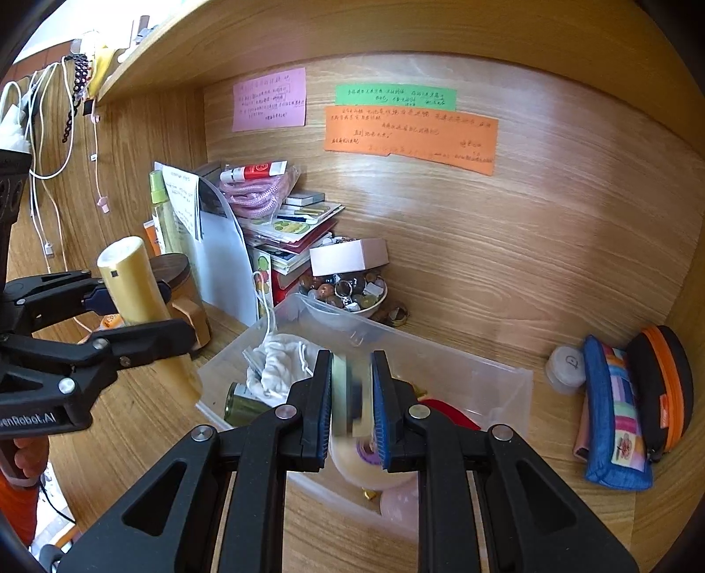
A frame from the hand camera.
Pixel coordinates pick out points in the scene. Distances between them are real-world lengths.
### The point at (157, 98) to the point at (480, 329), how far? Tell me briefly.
60.6 cm

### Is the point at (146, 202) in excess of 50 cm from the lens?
no

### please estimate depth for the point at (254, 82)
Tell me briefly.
The depth is 29.8 cm.

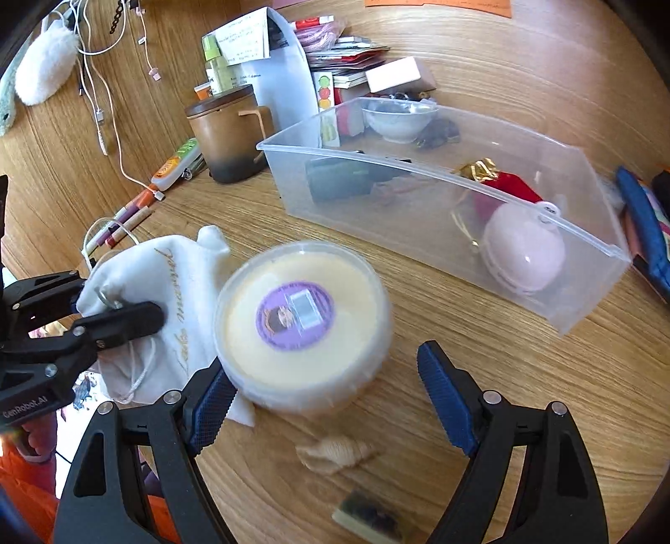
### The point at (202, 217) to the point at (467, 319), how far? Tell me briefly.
27.5 cm

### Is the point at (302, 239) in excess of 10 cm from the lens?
yes

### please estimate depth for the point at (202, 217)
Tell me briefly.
The depth is 26.2 cm.

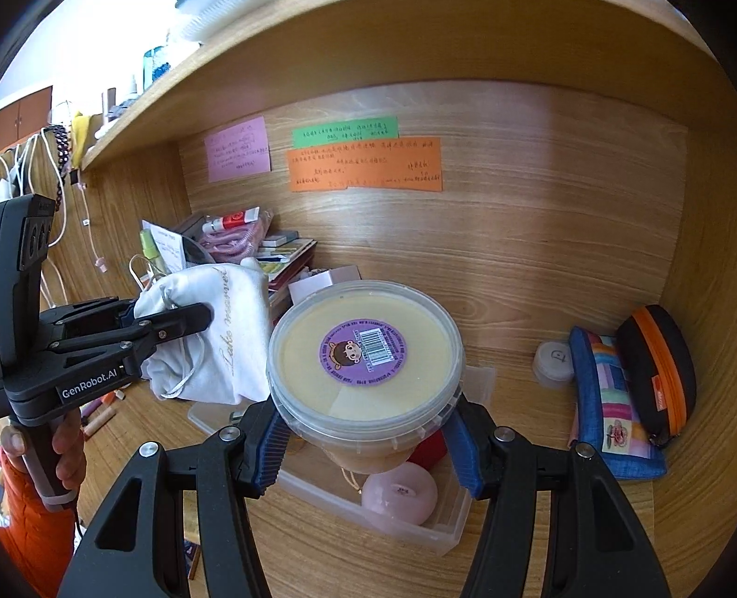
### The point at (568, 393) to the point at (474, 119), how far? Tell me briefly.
34.0 cm

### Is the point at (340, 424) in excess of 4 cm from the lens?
yes

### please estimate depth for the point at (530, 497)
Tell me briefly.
The depth is 4.7 cm.

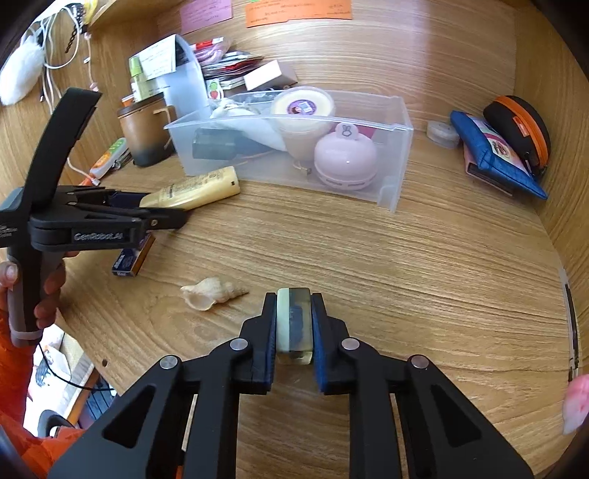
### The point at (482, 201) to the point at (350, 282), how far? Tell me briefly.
20.4 cm

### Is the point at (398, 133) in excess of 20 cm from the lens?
no

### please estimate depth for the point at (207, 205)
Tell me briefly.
The depth is 21.3 cm.

